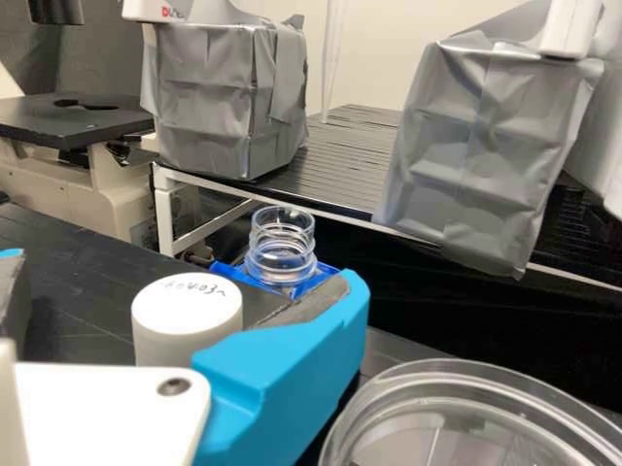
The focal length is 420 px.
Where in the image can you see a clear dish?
[466,398]

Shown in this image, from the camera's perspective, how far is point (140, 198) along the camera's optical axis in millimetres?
419

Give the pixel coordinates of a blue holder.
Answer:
[226,274]

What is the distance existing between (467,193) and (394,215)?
4.6 cm

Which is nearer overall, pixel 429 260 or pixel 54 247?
pixel 54 247

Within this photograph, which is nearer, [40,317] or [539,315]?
[40,317]

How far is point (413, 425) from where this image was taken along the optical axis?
5.83 inches

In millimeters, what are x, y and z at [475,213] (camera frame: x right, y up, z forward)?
(97, 12, 250)

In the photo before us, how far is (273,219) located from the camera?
23.8 centimetres

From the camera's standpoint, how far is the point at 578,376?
429 millimetres

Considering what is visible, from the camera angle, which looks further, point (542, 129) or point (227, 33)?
point (227, 33)

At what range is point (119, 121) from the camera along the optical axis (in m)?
0.398

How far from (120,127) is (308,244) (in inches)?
10.12

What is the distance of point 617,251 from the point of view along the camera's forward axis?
28.3cm

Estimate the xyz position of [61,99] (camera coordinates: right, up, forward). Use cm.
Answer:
(-27.9, 15.1, 48.1)

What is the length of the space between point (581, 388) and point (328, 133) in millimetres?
397

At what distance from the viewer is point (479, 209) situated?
0.814 feet

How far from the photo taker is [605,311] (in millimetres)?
466

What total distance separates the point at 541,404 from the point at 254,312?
11.7 centimetres
